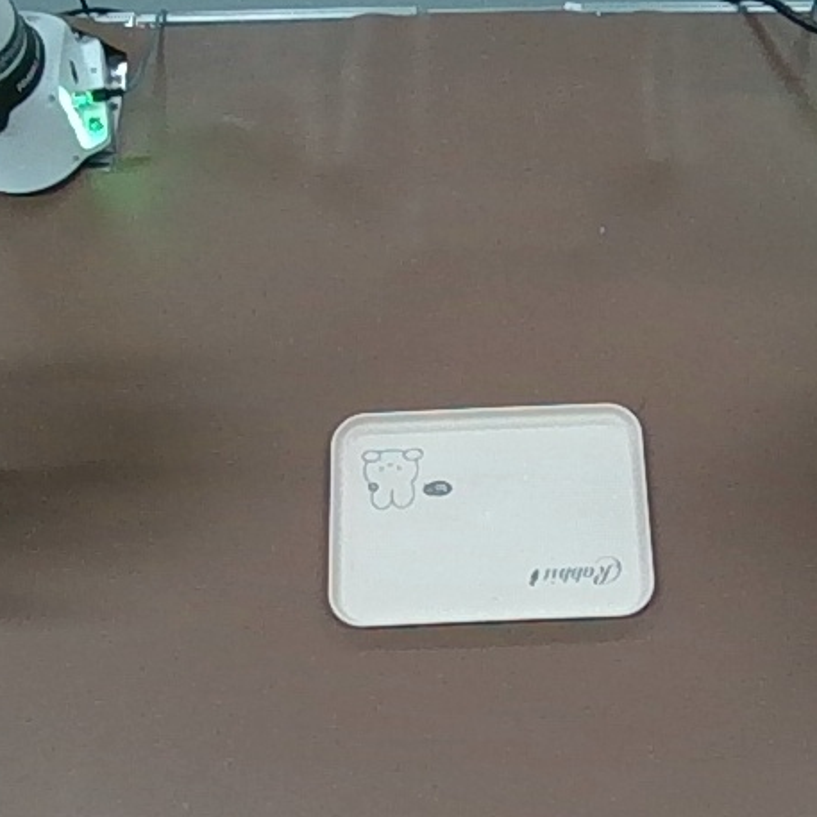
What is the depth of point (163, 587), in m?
1.13
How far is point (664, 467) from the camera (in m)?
1.15
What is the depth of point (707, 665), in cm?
108.5
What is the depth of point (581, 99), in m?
1.30
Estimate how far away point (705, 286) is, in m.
1.23
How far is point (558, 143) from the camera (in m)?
1.29
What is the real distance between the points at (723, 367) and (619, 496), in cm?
17.8
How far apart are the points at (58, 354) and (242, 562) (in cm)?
31.0
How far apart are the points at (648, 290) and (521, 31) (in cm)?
35.7
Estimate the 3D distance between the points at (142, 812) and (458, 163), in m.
0.74
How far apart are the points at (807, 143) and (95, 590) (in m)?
0.89
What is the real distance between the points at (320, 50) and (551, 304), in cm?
42.0
